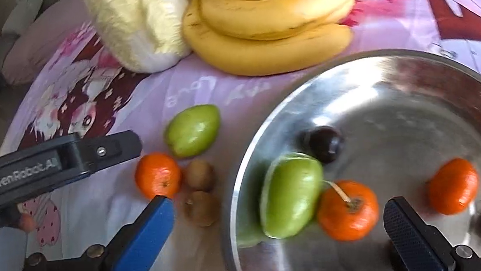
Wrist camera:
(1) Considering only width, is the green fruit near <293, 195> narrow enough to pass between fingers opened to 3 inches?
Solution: Yes
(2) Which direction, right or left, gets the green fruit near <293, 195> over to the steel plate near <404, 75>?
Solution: right
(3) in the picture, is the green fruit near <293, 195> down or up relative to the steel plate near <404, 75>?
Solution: down
